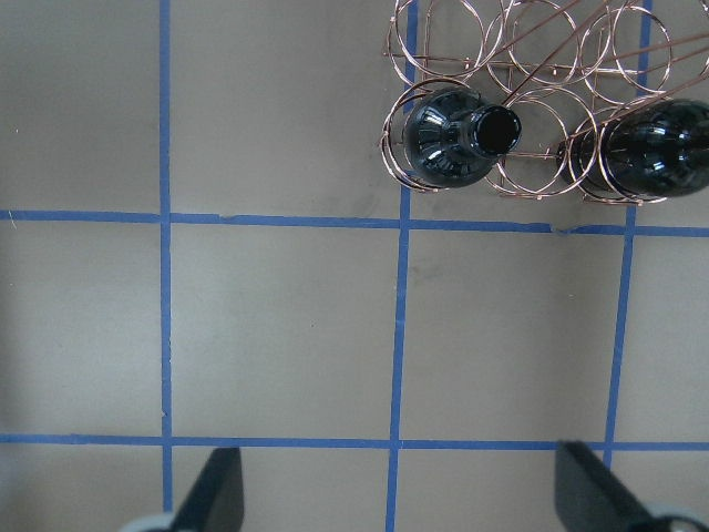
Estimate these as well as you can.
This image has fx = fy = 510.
the bottle at (x=447, y=119) from gripper fingertips (meters) ... 0.247
